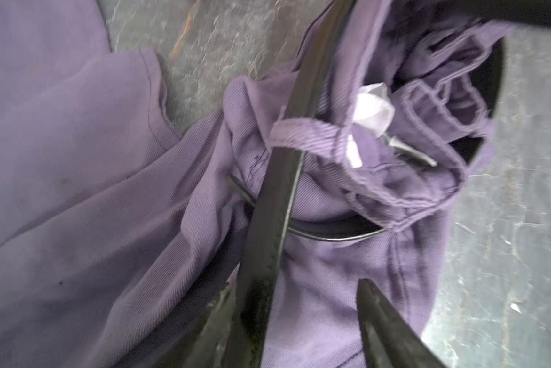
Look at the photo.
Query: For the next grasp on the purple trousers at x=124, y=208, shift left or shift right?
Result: left
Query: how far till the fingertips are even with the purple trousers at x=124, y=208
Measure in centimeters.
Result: 7.7
